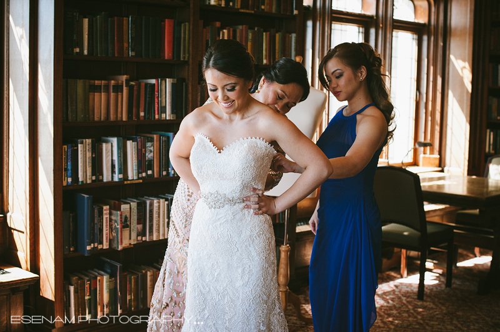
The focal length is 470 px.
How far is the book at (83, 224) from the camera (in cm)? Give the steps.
Edge pixels: (83, 193), (83, 254)
Actual span ≈ 36.1 cm
Span in pixels = 254 - 193 = 61 px
Distance = focal length * actual span / span in pixels = 470 * 36.1 / 61 = 278.1 cm
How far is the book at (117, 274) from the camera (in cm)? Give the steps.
Edge pixels: (114, 261), (114, 314)
Actual span ≈ 34.0 cm
Span in pixels = 314 - 261 = 53 px
Distance = focal length * actual span / span in pixels = 470 * 34.0 / 53 = 301.5 cm
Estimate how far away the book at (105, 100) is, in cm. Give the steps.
Edge pixels: (105, 80), (104, 120)
Actual span ≈ 24.6 cm
Span in pixels = sqrt((105 - 104)^2 + (120 - 80)^2) = 40 px
Distance = focal length * actual span / span in pixels = 470 * 24.6 / 40 = 289.1 cm
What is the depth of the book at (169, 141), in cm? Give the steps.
Edge pixels: (163, 131), (164, 175)
Actual span ≈ 29.5 cm
Span in pixels = sqrt((164 - 163)^2 + (175 - 131)^2) = 44 px
Distance = focal length * actual span / span in pixels = 470 * 29.5 / 44 = 315.1 cm
